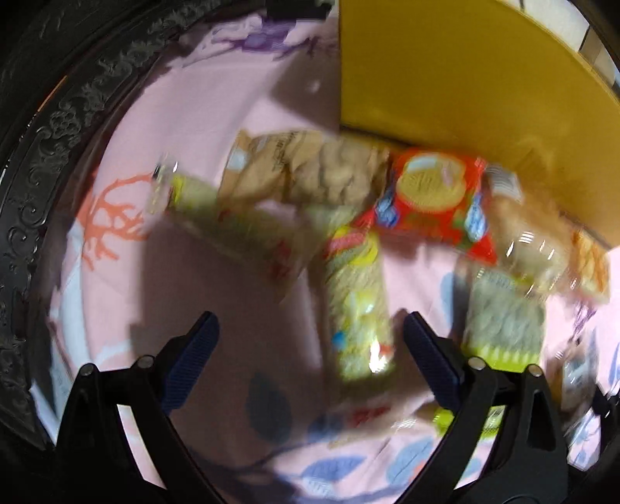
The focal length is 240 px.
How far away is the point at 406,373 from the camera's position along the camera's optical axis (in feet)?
0.342

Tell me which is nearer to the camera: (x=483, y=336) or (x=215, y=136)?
(x=483, y=336)

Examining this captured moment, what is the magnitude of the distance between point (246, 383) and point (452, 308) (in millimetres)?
119

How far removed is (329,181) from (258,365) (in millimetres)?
100

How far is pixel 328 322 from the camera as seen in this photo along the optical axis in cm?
10.1

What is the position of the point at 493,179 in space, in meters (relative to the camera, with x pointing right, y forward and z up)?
(0.097, 0.094, 0.036)

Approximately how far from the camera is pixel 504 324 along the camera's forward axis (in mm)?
90

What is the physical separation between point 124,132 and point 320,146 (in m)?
0.206

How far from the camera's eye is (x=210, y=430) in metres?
0.100

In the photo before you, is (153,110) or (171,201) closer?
(171,201)

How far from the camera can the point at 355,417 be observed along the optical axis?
0.295 feet

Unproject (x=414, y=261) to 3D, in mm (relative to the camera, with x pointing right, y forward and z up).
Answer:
(58, 122, -8)

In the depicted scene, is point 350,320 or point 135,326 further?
point 135,326

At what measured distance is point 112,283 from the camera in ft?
0.415

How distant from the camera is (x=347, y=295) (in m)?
0.098

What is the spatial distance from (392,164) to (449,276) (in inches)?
2.75

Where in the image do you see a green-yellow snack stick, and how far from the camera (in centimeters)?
(358,310), 9.5 centimeters

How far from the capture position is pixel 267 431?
0.328 feet
